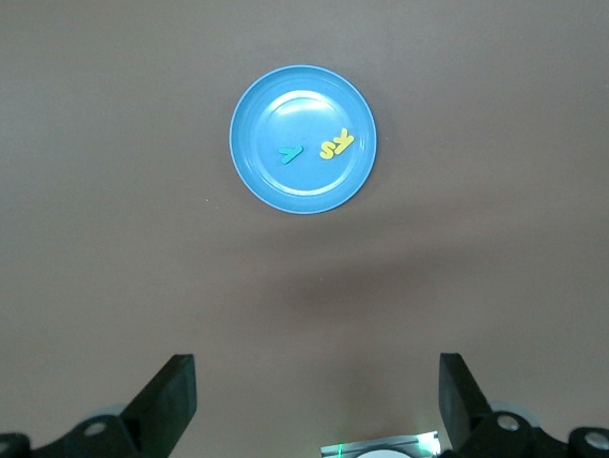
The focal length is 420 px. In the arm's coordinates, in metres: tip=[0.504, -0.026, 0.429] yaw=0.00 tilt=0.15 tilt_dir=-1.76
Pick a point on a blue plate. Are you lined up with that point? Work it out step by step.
Blue plate: at (302, 141)
Going straight down, the gripper lands at: (346, 179)
Offset right in the picture ~ -0.059 m
Offset up in the picture ~ 0.053 m
Picture right, in the arm's axes = (cos(yaw), sin(yaw)) = (cos(0.00), sin(0.00)) = (1.000, 0.000)
Picture up, in the arm's axes = (-sin(yaw), cos(yaw)) = (0.000, 1.000)
Move = offset right * picture right + offset up * picture up = -0.059 * (1.000, 0.000) + 0.053 * (0.000, 1.000) = (-0.059, 0.053) m
Goal = tip + move = (0.504, -0.026) + (-0.059, 0.053) = (0.445, 0.027) m
Length of the move = sqrt((-0.059)**2 + 0.053**2) = 0.079 m
Lined up (within 0.02 m)? 0.079 >= 0.02, so no
